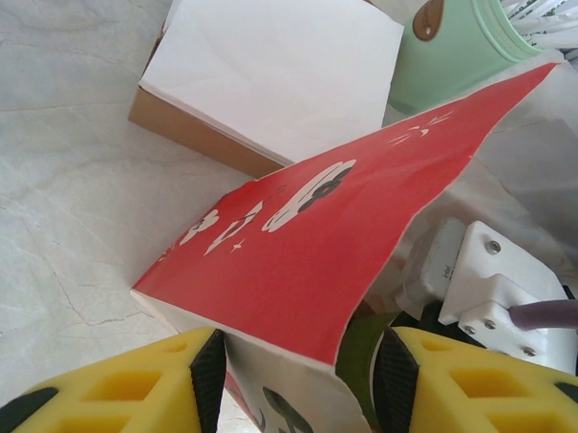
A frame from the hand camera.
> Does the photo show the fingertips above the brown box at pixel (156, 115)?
No.
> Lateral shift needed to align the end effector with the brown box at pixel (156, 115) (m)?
Close to 0.11 m left.
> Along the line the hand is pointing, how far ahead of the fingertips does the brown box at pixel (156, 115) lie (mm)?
208 mm in the pointing direction.
